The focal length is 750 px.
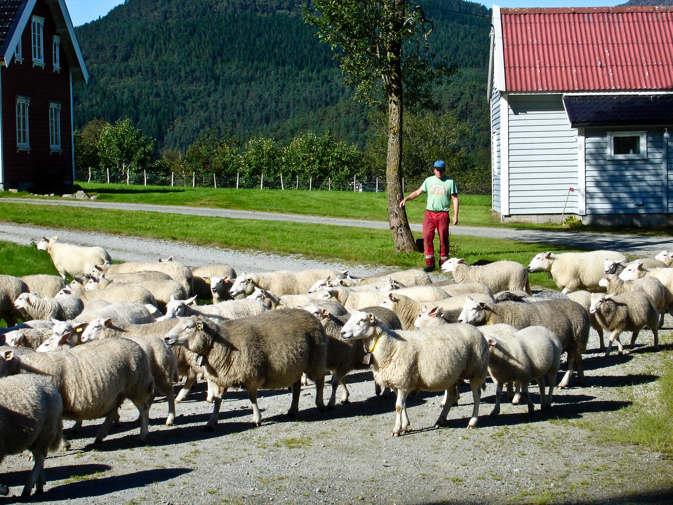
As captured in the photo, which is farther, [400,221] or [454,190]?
[400,221]

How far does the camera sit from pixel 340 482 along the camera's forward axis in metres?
6.23

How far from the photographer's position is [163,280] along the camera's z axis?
12.8 m

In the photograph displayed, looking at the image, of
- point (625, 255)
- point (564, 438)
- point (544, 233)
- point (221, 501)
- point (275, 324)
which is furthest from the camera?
point (544, 233)

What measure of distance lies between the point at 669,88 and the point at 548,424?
2335 centimetres

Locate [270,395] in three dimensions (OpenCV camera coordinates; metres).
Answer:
(-0.85, 1.86, 9.76)

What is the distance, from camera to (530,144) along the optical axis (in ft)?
92.2

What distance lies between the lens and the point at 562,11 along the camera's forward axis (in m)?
29.6

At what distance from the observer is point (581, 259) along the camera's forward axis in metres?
14.9

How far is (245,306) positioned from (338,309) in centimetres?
142

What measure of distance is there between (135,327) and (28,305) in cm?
297

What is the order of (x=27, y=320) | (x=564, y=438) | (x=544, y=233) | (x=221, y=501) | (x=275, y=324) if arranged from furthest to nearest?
(x=544, y=233), (x=27, y=320), (x=275, y=324), (x=564, y=438), (x=221, y=501)

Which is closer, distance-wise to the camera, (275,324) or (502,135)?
(275,324)

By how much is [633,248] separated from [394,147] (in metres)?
7.28

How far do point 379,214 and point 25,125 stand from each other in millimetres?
16103

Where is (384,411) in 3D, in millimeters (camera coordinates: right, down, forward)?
(553, 1827, 8575)

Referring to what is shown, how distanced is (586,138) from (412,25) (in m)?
11.9

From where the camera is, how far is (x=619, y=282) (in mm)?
12407

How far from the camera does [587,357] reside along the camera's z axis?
11.0m

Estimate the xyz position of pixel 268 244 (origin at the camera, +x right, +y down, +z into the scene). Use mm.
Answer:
(-1833, -209, 20262)

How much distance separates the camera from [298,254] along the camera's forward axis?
19014mm

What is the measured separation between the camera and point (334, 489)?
610cm
